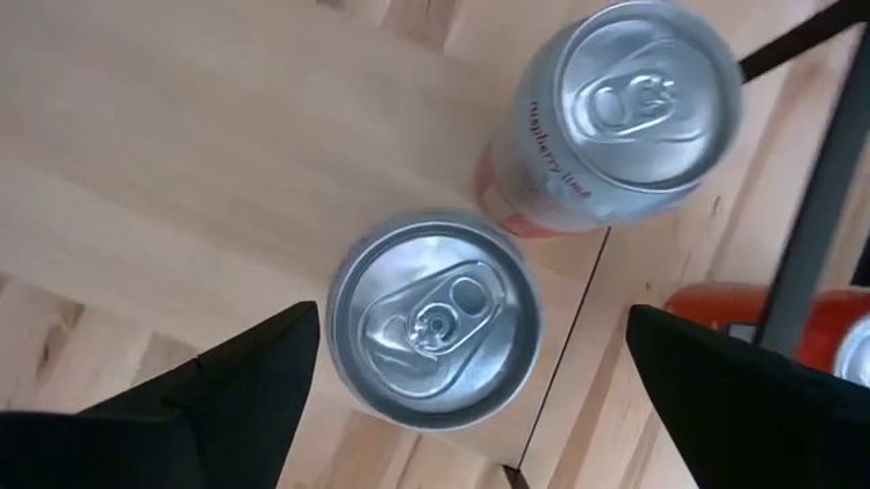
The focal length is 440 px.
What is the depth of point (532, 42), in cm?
29.5
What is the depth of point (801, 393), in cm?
6.4
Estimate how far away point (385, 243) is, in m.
0.118
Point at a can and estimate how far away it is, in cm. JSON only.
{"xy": [617, 131], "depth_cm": 12.1}
